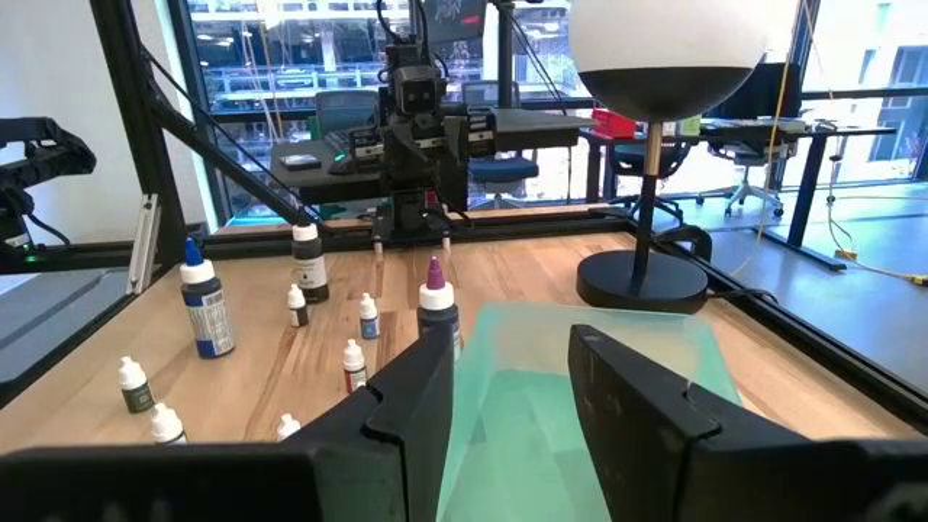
If I'm facing the camera, should I look to my left or right of the purple-tipped bottle @ (x=437, y=312) to find the small white bottle @ (x=171, y=428)?
right

Rotate the picture 90 degrees clockwise. Does the small white bottle @ (x=171, y=428) end up above or below the purple-tipped bottle @ (x=437, y=312)?
above

